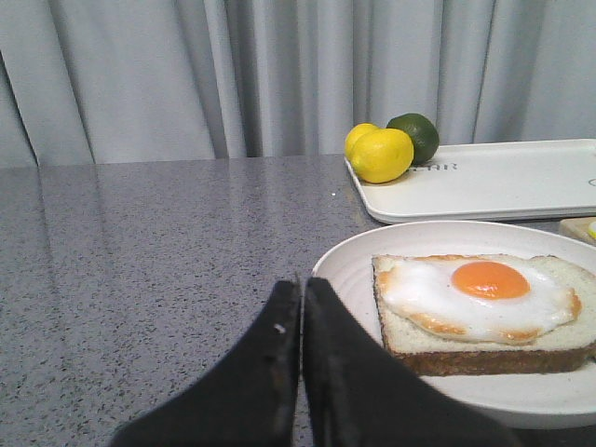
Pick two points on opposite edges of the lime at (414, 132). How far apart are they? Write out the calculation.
Physical size: about 6.7 cm
Edges: (402, 115), (431, 155)
Apparent size = sqrt((431 - 402)^2 + (155 - 115)^2) = 49 px
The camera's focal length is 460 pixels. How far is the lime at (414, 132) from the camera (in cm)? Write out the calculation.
Depth = focal length * physical size / apparent size = 460 * 6.7 / 49 = 62.9 cm
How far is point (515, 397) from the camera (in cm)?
21.5
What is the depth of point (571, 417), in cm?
17.7
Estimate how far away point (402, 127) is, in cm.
58.9
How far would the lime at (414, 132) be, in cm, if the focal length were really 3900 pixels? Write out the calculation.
Depth = focal length * physical size / apparent size = 3900 * 6.7 / 49 = 533.3 cm
